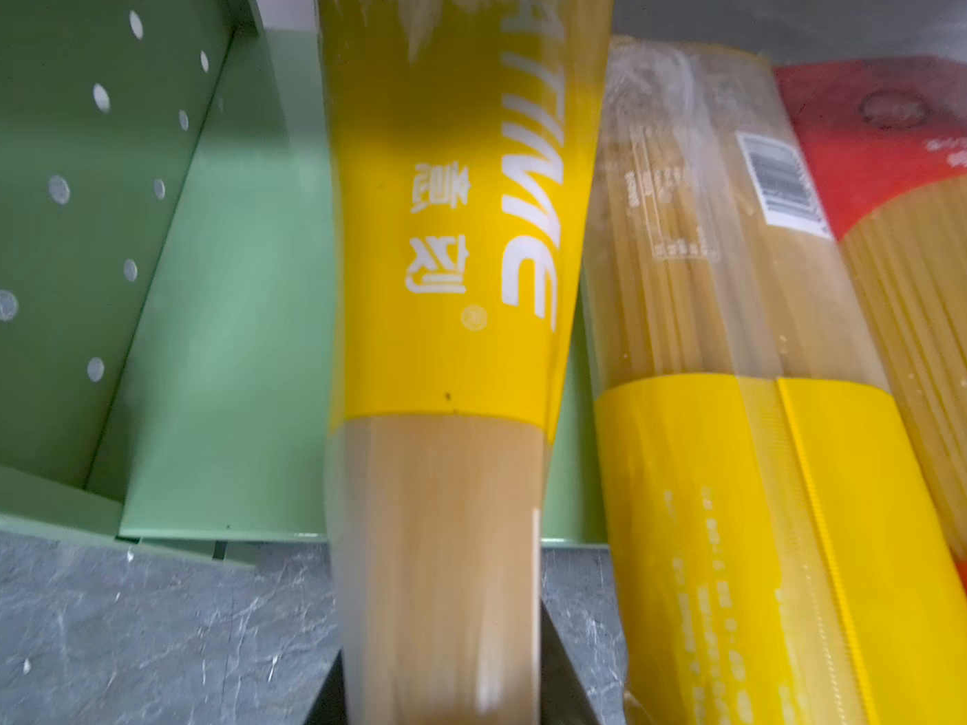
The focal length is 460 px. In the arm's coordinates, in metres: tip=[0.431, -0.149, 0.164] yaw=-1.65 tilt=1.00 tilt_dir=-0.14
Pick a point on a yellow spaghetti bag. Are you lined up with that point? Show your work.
Yellow spaghetti bag: at (452, 258)
Going straight down, the gripper lands at: (453, 629)
Error right in the image ~ -0.005 m
Error up in the image ~ 0.045 m
Image right, in the arm's axes = (cos(yaw), sin(yaw)) = (cos(-1.65), sin(-1.65)) = (-0.079, -0.997)
Image up, in the arm's axes = (-sin(yaw), cos(yaw)) = (0.997, -0.079)
Move = error right * image right + error up * image up = -0.005 * (-0.079, -0.997) + 0.045 * (0.997, -0.079) = (0.045, 0.001) m
Target = tip + move = (0.431, -0.149) + (0.045, 0.001) = (0.476, -0.148) m
Length of the move = sqrt(0.045**2 + 0.001**2) = 0.045 m
Lined up (within 0.02 m)? 0.045 >= 0.02, so no
